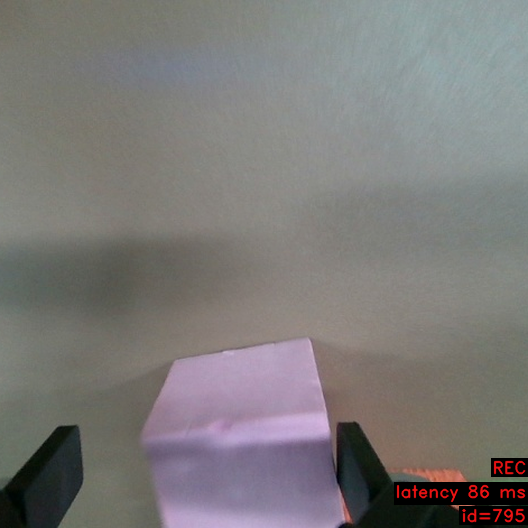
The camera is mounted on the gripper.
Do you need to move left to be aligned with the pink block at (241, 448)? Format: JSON {"answer": false}
